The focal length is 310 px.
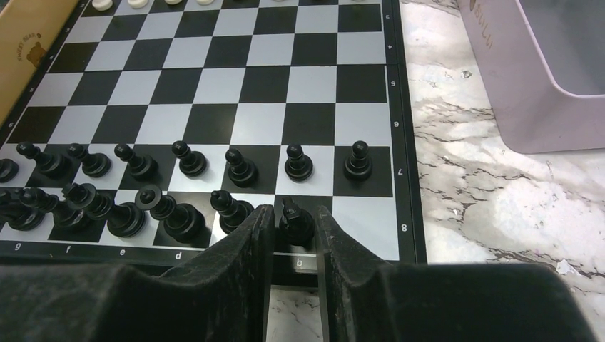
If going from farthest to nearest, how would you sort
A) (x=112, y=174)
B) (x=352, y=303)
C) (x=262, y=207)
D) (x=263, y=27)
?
(x=263, y=27) > (x=112, y=174) > (x=262, y=207) > (x=352, y=303)

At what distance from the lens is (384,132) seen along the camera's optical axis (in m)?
0.18

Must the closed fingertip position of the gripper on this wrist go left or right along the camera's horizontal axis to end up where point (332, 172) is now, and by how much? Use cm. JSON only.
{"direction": "right", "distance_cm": 2.1}

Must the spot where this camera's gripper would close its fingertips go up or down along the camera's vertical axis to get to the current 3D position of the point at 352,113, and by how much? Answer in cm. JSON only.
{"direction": "up", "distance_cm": 5.5}

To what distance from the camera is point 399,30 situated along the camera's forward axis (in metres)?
0.22

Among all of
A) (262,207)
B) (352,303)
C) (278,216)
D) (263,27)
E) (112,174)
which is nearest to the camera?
(352,303)

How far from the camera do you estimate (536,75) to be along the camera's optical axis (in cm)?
15.6

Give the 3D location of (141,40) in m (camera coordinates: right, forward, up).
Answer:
(-0.127, 0.241, 0.104)

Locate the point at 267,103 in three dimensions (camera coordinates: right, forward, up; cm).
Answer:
(-2.3, 20.0, 4.5)

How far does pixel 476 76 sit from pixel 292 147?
0.15 metres

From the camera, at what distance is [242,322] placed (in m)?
0.08

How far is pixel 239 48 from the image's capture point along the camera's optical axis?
226mm

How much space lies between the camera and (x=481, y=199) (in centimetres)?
17.5

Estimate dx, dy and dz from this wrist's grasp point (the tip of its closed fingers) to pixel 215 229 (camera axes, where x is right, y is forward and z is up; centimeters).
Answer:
(-4.2, 1.5, -1.1)

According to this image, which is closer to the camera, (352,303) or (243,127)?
(352,303)

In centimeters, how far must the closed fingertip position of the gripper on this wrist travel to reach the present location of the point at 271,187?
2.9

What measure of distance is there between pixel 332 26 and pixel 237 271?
20.4cm

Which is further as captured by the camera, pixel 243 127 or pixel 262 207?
pixel 243 127

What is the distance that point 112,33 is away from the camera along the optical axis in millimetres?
249

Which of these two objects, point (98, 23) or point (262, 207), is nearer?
point (262, 207)

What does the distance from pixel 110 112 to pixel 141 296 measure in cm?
21.2

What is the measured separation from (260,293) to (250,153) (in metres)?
0.10

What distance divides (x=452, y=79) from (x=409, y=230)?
123mm

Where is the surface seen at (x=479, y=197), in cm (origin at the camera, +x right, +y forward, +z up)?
(10.0, 17.5, -1.4)

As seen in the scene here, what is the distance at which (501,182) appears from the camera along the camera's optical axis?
178 mm

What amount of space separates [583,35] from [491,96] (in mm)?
95

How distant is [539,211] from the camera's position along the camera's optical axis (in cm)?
16.8
